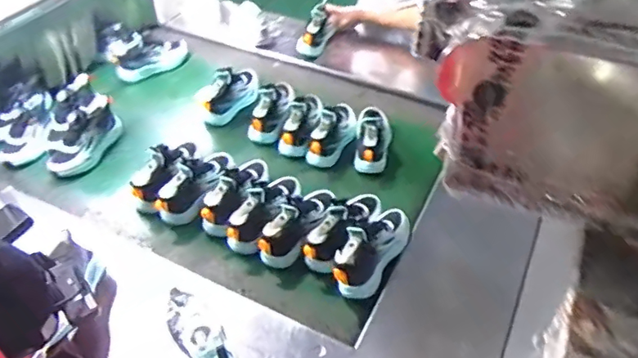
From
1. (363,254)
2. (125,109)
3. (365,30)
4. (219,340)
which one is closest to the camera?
(219,340)

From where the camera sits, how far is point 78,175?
1307 millimetres

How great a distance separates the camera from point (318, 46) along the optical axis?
5.296 feet

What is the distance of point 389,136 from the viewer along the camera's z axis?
1.382 m

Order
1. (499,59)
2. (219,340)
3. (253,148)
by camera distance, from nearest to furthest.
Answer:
(499,59), (219,340), (253,148)

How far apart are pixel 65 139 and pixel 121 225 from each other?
12.63 inches

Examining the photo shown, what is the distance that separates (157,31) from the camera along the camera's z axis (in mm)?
1745

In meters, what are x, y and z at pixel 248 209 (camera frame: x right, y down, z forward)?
(-0.151, 0.065, 1.097)

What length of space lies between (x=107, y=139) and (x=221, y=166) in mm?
350

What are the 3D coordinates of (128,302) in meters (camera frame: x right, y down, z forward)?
(-0.403, 0.262, 1.087)

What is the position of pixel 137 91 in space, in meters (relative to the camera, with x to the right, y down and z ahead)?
(-0.570, -0.276, 1.612)

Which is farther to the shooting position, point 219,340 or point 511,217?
point 511,217

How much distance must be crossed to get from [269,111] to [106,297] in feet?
2.080

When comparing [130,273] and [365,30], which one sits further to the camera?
[365,30]

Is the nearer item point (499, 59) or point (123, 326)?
point (499, 59)

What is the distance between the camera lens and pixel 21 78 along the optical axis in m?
1.420

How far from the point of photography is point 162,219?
119.2cm

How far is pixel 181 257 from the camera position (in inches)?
44.18

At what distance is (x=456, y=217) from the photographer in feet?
3.809

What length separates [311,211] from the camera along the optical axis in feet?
3.637

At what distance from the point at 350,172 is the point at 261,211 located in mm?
290

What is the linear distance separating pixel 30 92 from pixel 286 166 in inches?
30.01

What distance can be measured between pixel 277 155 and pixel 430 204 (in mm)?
418
